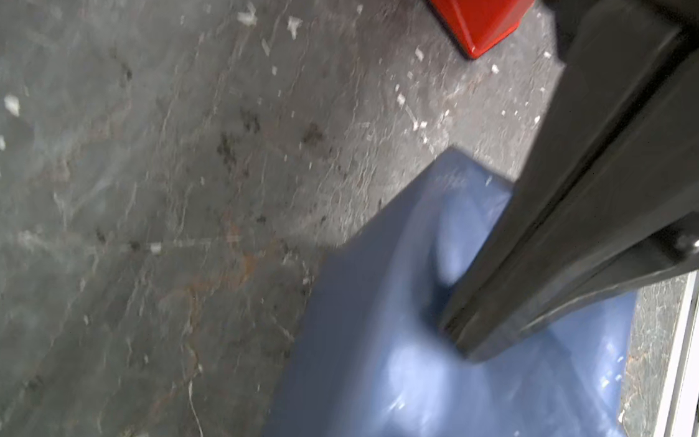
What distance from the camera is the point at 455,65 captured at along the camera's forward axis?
290 mm

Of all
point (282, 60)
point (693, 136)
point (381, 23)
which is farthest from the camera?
point (381, 23)

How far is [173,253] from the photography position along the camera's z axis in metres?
0.216

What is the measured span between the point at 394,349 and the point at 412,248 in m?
0.024

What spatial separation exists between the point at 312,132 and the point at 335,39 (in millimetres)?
61

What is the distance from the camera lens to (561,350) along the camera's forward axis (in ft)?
0.319

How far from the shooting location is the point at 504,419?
3.64 inches

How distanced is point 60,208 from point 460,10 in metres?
0.241

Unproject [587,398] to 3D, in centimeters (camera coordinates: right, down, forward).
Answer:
(6.0, 4.2, 9.2)

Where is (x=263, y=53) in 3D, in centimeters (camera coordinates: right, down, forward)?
(-4.3, -8.4, 25.3)

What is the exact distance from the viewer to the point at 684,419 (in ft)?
0.883

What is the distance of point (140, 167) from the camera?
0.222 metres

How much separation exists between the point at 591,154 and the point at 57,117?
22.6 cm

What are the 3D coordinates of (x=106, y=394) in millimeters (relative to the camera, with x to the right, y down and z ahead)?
(-97, 69, 196)

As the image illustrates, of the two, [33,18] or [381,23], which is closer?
[33,18]

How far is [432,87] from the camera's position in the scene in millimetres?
280

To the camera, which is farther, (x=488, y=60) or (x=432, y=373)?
(x=488, y=60)

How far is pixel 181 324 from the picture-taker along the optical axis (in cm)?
20.9

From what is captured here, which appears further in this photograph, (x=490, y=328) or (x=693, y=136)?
(x=490, y=328)

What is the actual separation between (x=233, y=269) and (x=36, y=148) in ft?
0.298

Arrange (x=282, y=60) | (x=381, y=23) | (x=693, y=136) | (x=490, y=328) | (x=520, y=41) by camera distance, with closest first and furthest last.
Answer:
(x=693, y=136)
(x=490, y=328)
(x=282, y=60)
(x=381, y=23)
(x=520, y=41)

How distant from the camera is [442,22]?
0.297 m

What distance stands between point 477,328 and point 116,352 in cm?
17.0
